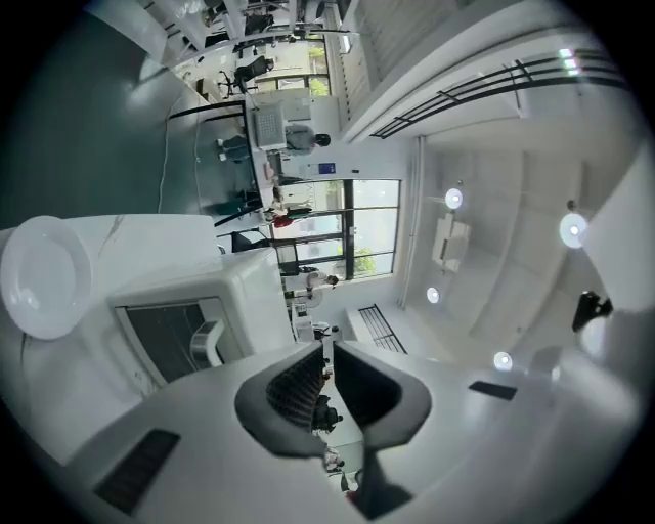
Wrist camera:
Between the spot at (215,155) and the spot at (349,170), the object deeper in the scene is the spot at (349,170).
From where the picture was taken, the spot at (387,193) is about 4.91 metres away.
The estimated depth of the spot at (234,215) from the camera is 1.64 metres.
